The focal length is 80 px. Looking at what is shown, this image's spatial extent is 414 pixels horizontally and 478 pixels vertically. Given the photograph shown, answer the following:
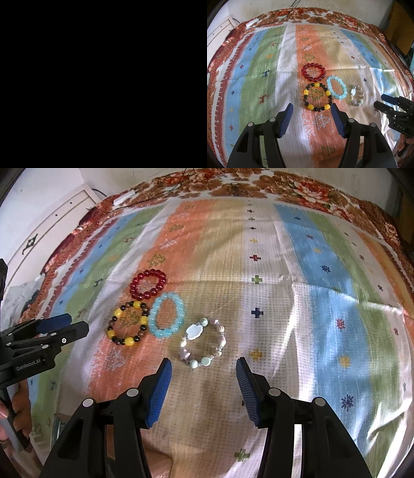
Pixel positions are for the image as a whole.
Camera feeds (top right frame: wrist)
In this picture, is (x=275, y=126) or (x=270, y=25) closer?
(x=275, y=126)

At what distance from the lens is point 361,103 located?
20.1 cm

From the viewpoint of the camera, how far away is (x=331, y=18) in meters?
0.54

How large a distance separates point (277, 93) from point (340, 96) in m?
0.17

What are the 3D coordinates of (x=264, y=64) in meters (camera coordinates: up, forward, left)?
(0.070, 0.229, 0.161)

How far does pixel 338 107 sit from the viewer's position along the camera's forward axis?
0.19 metres

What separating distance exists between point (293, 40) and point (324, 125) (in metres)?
0.35

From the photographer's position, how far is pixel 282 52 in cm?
26.6

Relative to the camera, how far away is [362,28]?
0.57 meters

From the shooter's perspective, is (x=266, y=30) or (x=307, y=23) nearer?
(x=266, y=30)

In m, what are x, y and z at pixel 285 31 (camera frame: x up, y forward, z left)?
(0.299, 0.349, 0.148)

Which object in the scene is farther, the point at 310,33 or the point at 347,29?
the point at 347,29

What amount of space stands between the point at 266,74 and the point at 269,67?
1.10 inches

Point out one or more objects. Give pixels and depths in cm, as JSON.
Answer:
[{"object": "white charm", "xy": [357, 95], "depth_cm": 21.3}, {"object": "striped cloth", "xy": [258, 72], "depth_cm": 21.3}]

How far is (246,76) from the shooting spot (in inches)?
7.86

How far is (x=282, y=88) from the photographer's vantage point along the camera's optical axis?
0.20 meters

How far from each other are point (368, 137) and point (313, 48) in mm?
315

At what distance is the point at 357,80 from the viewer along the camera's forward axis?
0.24 metres
